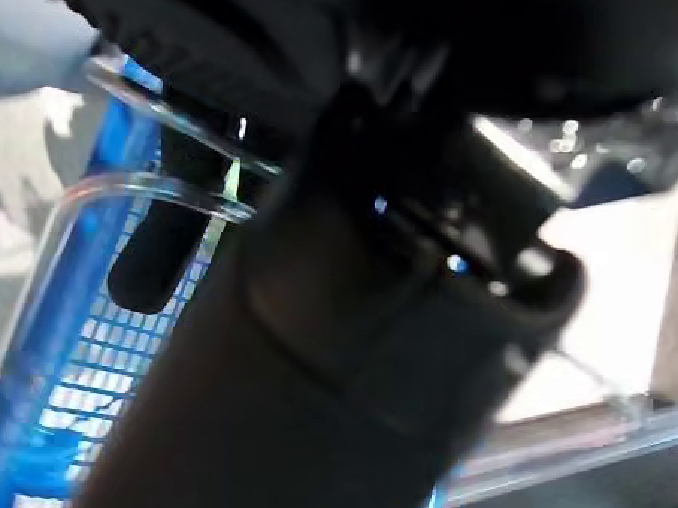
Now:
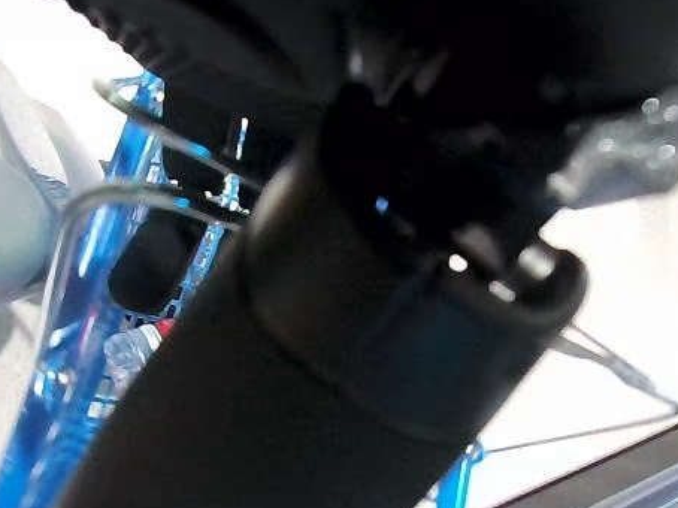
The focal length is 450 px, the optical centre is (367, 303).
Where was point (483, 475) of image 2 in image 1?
hidden
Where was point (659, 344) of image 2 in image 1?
[630, 317]
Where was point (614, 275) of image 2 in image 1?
[602, 242]
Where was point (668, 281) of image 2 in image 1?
[651, 259]
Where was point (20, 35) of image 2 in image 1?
out of view
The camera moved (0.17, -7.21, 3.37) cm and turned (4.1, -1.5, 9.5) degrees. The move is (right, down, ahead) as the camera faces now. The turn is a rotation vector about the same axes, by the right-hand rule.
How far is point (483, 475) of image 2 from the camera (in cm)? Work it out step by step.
In image 1: hidden, so can't triangulate
Depth by eye ≈ 70.8 cm
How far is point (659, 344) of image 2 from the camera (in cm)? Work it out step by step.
In image 1: (630, 317)
Lens distortion: small
With the camera's turn undone = (630, 317) rotated by (-4.1, 1.5, -9.5) degrees = (648, 304)
Parallax in y = 304 - 344 = -40 px
Pixels from centre = 304 - 303 = 1 px
Depth = (focal length * move down - pixels from centre * move ahead) / parallax = (450 * (-7.21) - 1 * 3.37) / (-40) = (-3244.5 - 3.37) / (-40) = -3247.87 / (-40) = 81.2 cm
